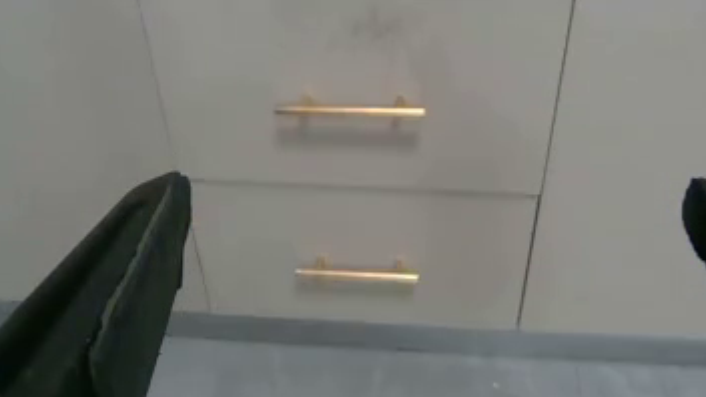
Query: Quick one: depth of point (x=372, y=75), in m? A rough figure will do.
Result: 0.67 m.
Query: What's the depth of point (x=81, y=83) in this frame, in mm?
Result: 719 mm.
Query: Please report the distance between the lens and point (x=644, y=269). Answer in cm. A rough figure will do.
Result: 82 cm.
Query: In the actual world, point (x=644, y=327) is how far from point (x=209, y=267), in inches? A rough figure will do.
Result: 24 in.
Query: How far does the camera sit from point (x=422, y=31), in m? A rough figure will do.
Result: 0.64 m.
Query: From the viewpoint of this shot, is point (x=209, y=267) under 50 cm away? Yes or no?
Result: No.
